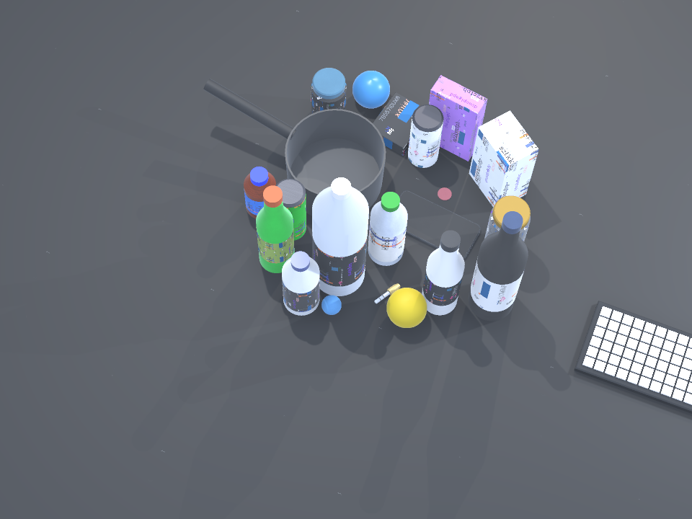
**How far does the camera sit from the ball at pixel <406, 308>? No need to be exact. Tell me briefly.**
It's 8 feet away.

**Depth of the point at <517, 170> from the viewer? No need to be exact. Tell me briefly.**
The point at <517, 170> sits about 8 feet away.

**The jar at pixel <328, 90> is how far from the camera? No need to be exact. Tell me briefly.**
Looks like 8 feet.

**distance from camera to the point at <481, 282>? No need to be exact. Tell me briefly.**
I'd say 7 feet.

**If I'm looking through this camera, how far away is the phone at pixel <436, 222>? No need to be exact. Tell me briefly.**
Roughly 8 feet.

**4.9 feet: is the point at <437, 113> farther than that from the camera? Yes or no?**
Yes

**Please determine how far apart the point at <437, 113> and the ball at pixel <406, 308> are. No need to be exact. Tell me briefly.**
Approximately 1 foot.

